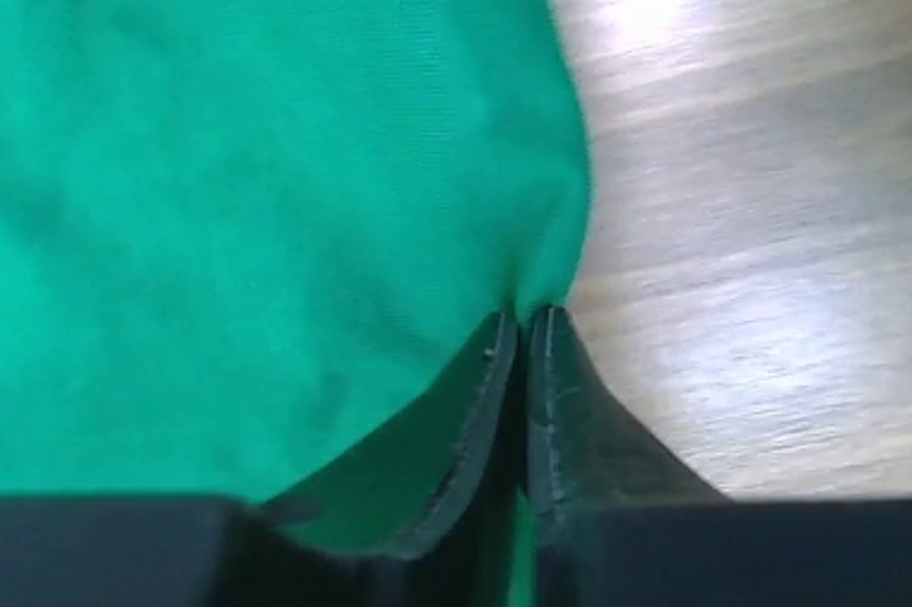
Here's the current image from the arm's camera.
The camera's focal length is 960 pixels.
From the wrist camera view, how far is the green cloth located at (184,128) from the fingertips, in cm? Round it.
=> About 6 cm.
